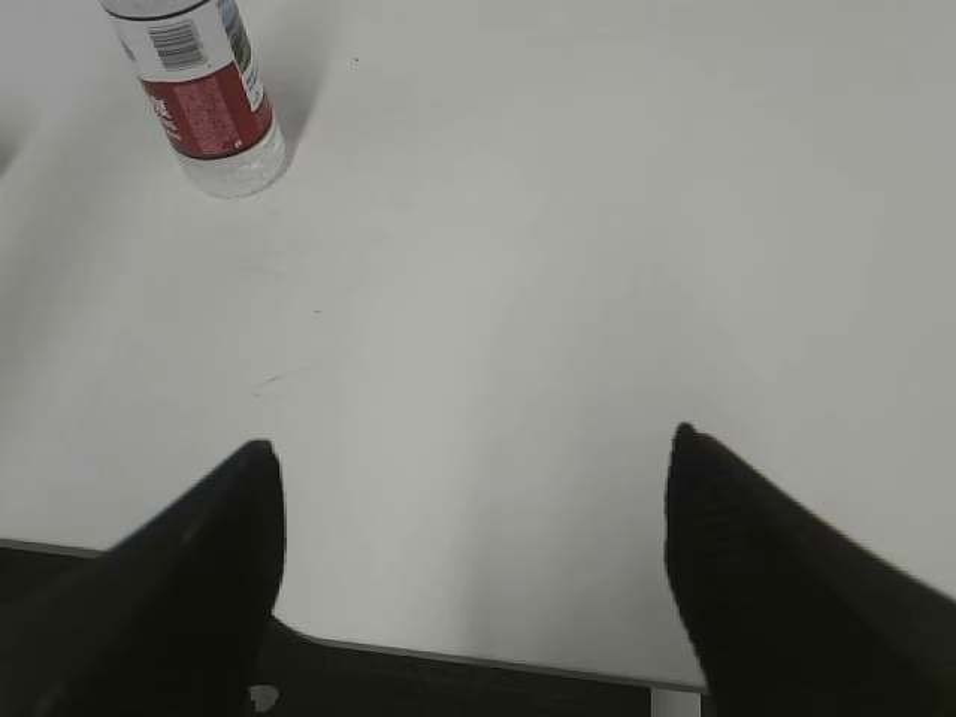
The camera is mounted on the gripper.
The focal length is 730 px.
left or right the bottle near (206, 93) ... left
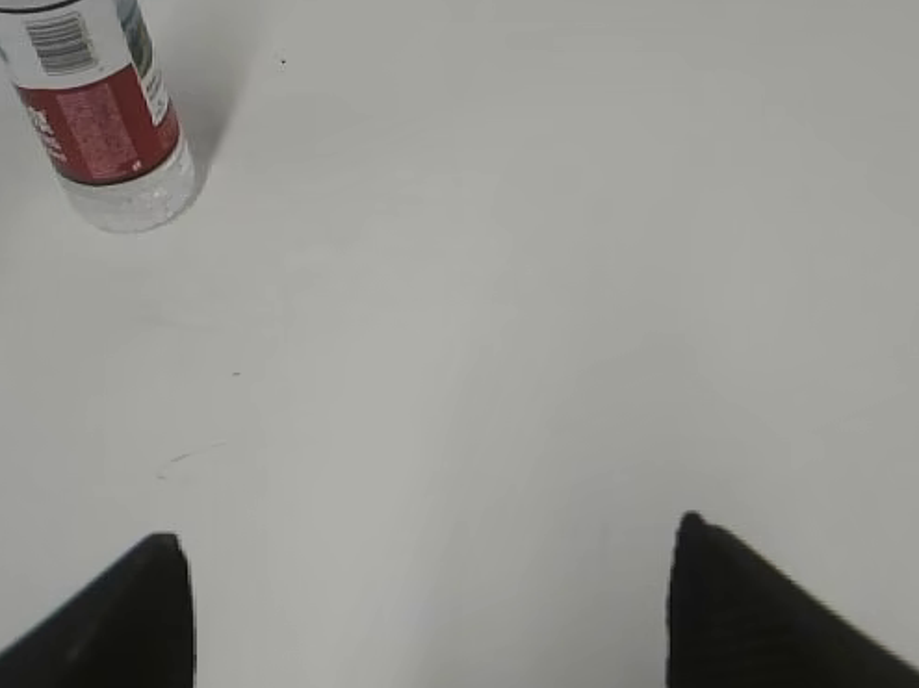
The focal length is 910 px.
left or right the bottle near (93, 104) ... left
